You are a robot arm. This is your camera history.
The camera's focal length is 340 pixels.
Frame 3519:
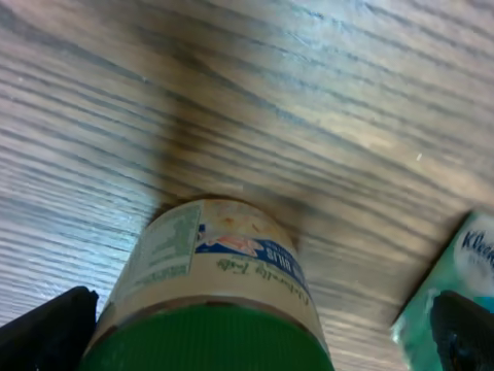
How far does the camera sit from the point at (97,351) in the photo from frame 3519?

It's about 7.5 cm away.

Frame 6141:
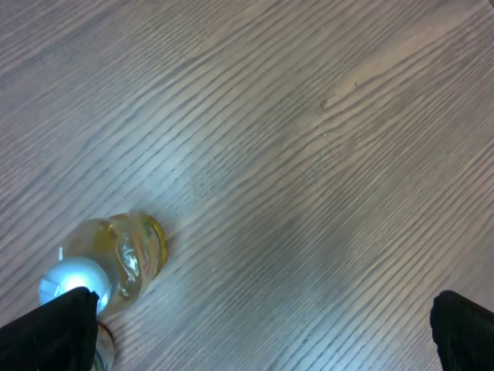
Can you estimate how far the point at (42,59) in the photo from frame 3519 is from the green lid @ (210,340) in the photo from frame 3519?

Around 10.2 cm.

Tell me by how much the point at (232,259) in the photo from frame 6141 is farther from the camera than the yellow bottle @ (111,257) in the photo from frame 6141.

Something like 14.4 cm.

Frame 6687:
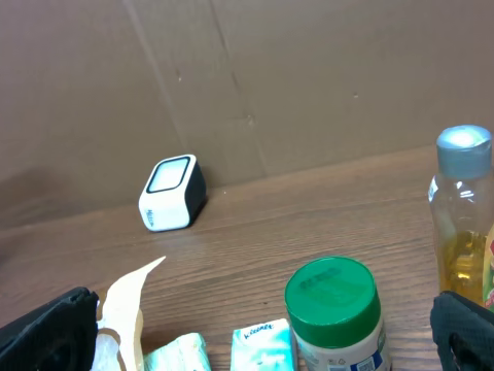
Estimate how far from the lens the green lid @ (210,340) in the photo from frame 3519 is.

6.8 cm, roughly.

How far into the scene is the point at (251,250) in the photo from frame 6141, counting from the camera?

The point at (251,250) in the photo from frame 6141 sits about 33.4 cm away.

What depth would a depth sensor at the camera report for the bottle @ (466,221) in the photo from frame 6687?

Depth: 20.4 cm.

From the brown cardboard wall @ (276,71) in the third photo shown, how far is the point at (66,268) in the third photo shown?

Close to 48.5 cm.

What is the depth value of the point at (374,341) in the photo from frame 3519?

Somewhere near 16.5 cm.

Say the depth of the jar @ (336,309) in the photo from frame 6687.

It's about 21.5 cm away.

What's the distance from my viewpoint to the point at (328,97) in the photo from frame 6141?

It's roughly 35.0 cm from the lens.

